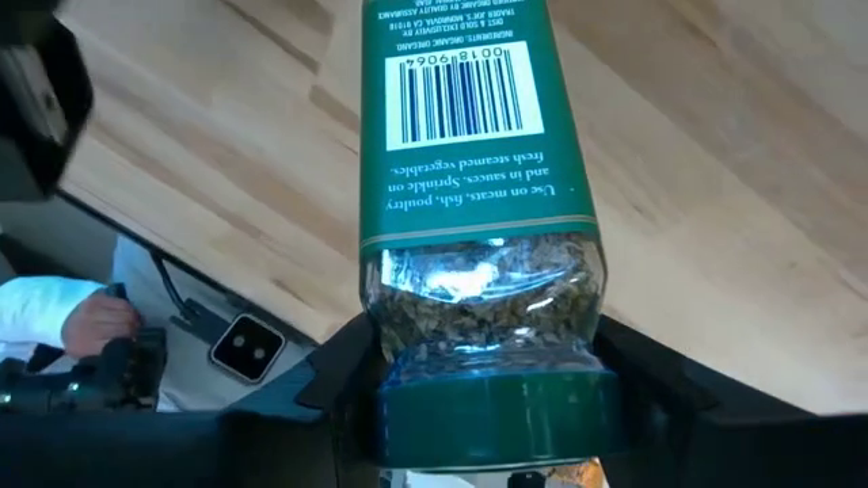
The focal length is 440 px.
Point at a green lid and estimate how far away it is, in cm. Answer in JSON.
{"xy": [513, 420], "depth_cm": 6.3}
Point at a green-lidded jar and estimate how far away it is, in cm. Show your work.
Position in the image: (480, 250)
Edges: (359, 244), (595, 217)
Span in the image = √((595 − 359)² + (244 − 217)²) = 238 px
Real span ≈ 4.3 cm
Depth = focal length × real span / span in the image = 440 × 4.3 / 238 = 7.9 cm
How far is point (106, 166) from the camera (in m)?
0.29
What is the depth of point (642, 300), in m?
0.20
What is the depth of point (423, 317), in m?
0.07
